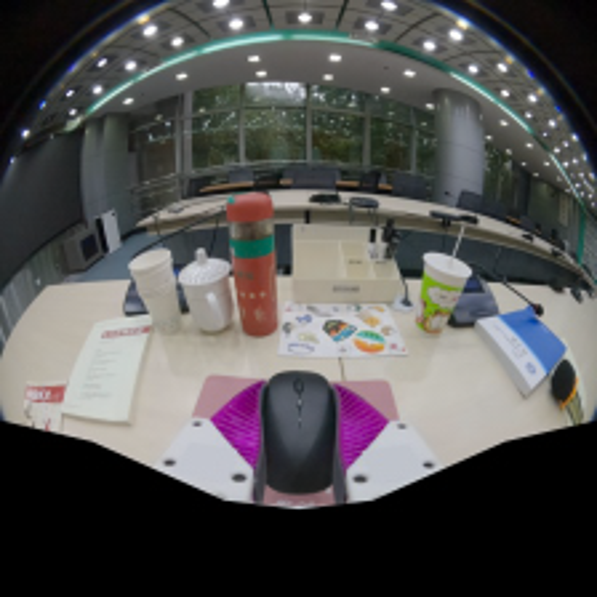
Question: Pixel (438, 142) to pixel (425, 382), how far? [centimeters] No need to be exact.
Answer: 439 cm

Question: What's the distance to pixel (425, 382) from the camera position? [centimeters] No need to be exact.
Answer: 29 cm

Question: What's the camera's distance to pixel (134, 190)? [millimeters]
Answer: 3685 mm

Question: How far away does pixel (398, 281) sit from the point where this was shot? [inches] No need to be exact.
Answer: 17 in

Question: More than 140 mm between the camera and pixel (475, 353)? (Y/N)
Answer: Y

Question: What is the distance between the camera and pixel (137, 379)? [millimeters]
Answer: 279 mm

